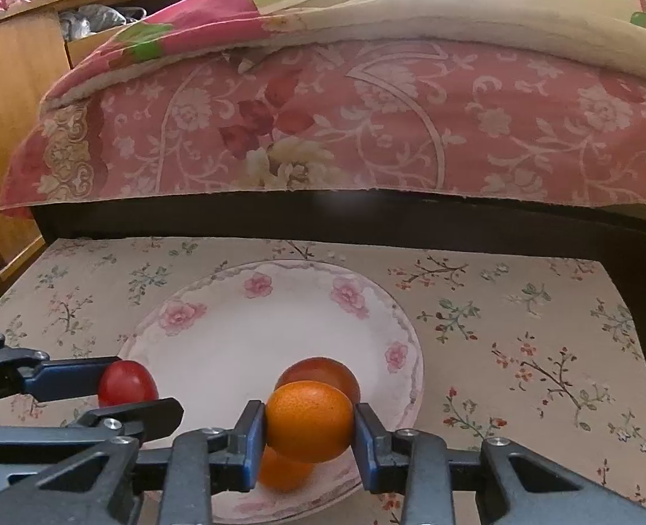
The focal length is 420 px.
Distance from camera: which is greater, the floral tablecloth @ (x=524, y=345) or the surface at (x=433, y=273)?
The surface at (x=433, y=273).
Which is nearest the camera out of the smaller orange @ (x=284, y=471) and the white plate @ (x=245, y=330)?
The smaller orange.
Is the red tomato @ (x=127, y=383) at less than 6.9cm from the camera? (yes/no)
No.
